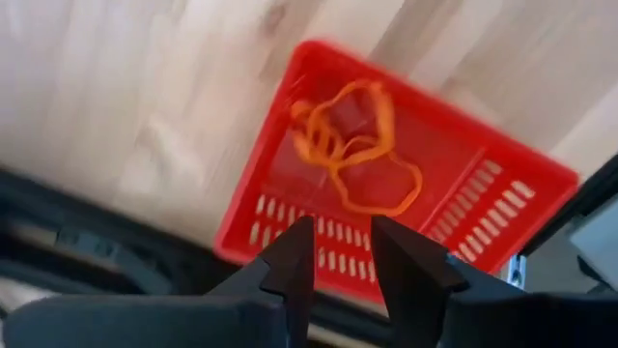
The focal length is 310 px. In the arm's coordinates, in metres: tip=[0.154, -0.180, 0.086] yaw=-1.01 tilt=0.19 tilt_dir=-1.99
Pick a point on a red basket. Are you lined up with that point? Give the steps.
Red basket: at (463, 174)
Spot straight below the gripper: (315, 144)
Gap right in the image ≈ 0.101 m
Gap up in the image ≈ -0.029 m
Image right, in the arm's axes = (cos(yaw), sin(yaw)) = (cos(-1.01), sin(-1.01)) = (0.532, -0.847)
Image up, in the arm's axes = (-sin(yaw), cos(yaw)) = (0.847, 0.532)
Move = gap right × image right + gap up × image up = 0.101 × (0.532, -0.847) + (-0.029) × (0.847, 0.532) = (0.029, -0.101) m
New position = tip + move = (0.154, -0.180) + (0.029, -0.101) = (0.183, -0.281) m
Length of the move = √(0.029² + (-0.101)²) = 0.105 m
Lined up (within 0.02 m)? 0.105 ≥ 0.02, so no
